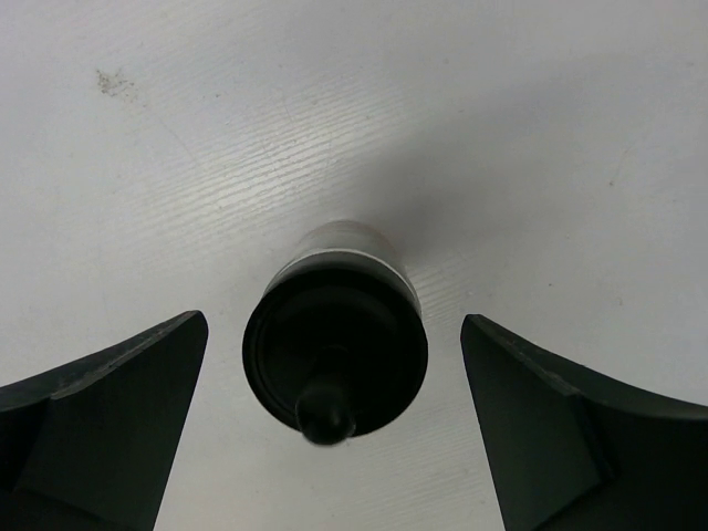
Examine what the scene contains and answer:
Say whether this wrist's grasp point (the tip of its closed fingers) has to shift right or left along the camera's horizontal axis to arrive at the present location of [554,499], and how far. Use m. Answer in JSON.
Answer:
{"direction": "right", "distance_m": 0.045}

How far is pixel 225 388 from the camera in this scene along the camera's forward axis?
0.857 feet

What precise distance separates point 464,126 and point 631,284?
131 mm

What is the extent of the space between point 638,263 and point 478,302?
0.300 ft

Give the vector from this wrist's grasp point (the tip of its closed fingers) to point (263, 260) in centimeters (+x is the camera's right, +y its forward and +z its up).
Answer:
(-4.2, 9.3, 2.4)

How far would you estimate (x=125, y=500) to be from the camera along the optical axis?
0.321 feet

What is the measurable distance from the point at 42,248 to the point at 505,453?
26.0 centimetres

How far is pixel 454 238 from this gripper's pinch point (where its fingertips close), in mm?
115

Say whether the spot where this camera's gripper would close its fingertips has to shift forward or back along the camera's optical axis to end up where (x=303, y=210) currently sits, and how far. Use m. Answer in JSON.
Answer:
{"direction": "forward", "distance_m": 0.087}

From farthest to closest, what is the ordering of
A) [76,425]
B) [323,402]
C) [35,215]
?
[35,215]
[323,402]
[76,425]

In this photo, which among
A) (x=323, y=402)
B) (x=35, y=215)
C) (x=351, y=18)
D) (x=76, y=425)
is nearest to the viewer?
(x=76, y=425)

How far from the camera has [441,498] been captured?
276 mm

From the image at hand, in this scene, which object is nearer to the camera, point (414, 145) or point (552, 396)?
point (552, 396)

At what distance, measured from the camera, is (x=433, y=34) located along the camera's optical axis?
0.21 meters

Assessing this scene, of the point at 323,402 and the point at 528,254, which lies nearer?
the point at 323,402

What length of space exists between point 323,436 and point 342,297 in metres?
0.04

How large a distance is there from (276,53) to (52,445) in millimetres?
202

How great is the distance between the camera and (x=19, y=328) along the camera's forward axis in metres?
0.25

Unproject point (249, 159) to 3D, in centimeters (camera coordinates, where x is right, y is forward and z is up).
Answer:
(-5.3, 23.0, 6.0)

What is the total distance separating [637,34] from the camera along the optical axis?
0.21 meters

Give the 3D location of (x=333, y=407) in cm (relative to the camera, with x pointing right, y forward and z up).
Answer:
(-0.4, 10.1, -3.2)

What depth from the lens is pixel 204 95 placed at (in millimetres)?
223

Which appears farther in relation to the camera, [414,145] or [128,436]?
[414,145]

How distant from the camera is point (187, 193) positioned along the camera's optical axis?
0.23m

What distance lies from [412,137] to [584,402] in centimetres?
17.9

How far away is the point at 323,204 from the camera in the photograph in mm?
235

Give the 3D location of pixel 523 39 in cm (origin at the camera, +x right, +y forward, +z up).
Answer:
(8.8, 21.5, 11.7)
